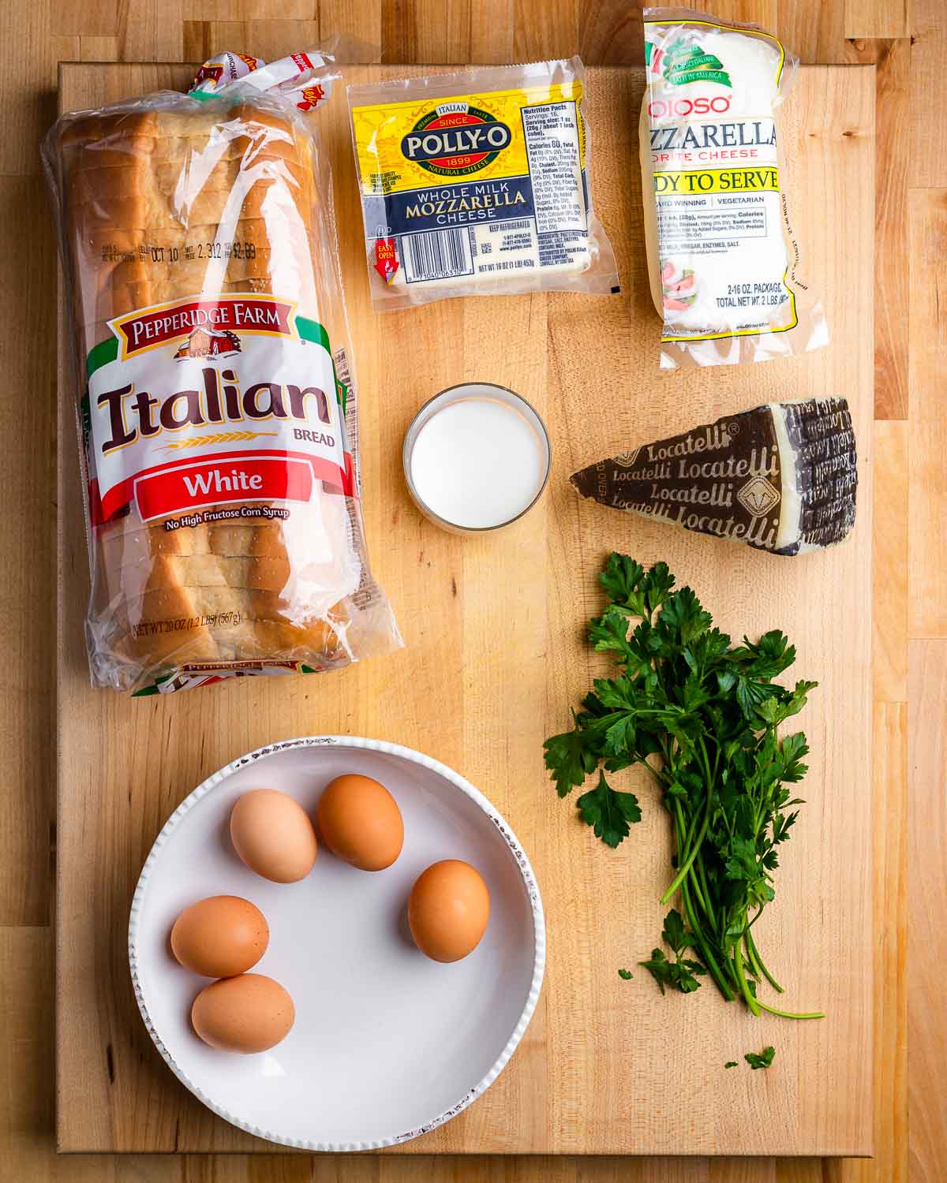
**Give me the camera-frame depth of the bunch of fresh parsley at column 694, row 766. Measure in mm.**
780

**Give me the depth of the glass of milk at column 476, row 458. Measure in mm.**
771

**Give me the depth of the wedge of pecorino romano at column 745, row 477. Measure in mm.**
758

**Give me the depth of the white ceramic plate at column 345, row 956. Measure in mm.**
777

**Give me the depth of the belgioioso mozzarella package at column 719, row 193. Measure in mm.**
770

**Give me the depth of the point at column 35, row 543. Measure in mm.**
832

